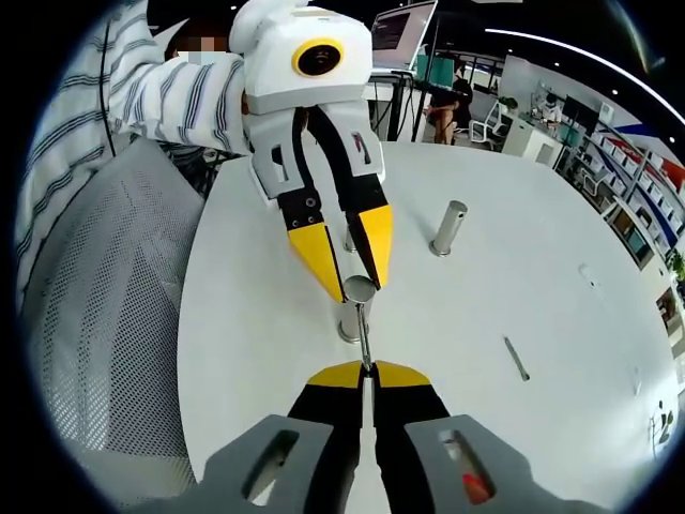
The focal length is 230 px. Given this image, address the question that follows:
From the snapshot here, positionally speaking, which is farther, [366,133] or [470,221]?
[470,221]

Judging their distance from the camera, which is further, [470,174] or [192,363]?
[470,174]

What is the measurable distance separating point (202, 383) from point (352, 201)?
0.185 meters

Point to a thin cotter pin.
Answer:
[365, 341]

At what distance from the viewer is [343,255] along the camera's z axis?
23.6cm

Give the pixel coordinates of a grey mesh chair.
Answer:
(118, 290)

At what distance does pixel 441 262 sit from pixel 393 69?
46.6cm

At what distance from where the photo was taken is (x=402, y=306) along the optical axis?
20.1 centimetres

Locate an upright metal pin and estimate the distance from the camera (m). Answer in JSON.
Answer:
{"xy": [351, 311], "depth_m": 0.142}

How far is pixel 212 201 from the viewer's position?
28.9 centimetres

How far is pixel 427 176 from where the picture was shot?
0.371 meters

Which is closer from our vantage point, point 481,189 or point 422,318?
point 422,318

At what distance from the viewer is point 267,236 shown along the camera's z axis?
24.7 cm

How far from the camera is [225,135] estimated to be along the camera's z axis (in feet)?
0.493

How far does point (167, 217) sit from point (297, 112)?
0.764ft

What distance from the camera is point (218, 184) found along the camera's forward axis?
1.055 ft

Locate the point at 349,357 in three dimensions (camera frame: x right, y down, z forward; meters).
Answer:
(-0.006, 0.075, 0.168)

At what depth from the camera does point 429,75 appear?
3.919ft

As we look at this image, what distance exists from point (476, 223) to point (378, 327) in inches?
8.70

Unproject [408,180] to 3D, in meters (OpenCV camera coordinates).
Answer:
(0.085, -0.135, 0.352)
